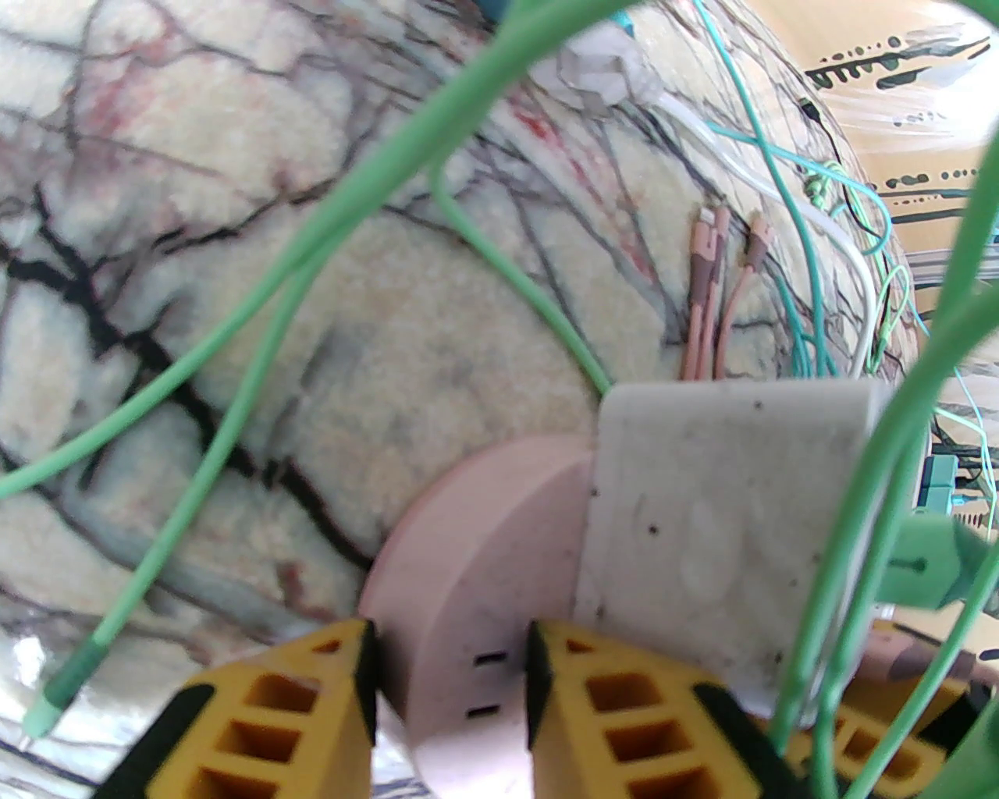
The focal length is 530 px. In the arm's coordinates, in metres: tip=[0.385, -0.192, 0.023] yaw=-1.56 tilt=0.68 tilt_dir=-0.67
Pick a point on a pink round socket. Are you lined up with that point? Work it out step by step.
Pink round socket: pixel (484, 530)
Spot straight below the gripper: (429, 625)
Offset right in the picture ~ 0.005 m
Offset up in the picture ~ 0.020 m
Picture right, in the arm's axes = (cos(yaw), sin(yaw)) = (cos(-1.56), sin(-1.56)) = (0.011, -1.000)
Picture up, in the arm's axes = (-sin(yaw), cos(yaw)) = (1.000, 0.011)
Move = offset right * picture right + offset up * picture up = 0.005 * (0.011, -1.000) + 0.020 * (1.000, 0.011) = (0.020, -0.005) m
Target = tip + move = (0.385, -0.192) + (0.020, -0.005) = (0.405, -0.197) m
Length of the move = sqrt(0.020**2 + (-0.005)**2) = 0.021 m
Lined up (within 0.02 m)? 0.021 >= 0.02, so no
